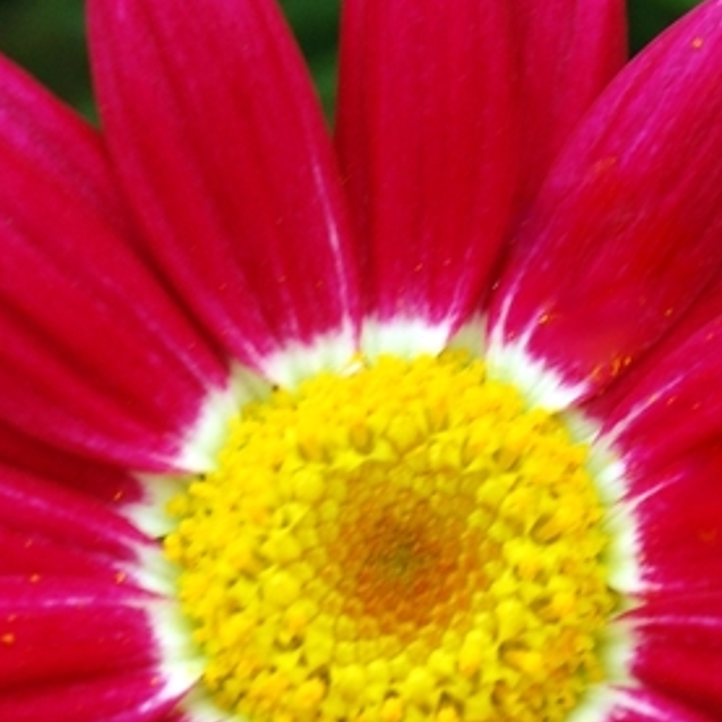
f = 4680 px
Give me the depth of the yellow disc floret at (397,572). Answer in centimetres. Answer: 19.2 cm
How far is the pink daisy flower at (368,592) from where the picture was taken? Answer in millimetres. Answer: 192 mm
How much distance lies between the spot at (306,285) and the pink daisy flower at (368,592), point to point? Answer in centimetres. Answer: 1.3 cm
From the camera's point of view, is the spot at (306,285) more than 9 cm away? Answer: Yes
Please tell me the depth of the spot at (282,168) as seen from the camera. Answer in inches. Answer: 7.3 in
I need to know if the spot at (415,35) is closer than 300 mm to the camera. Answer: Yes
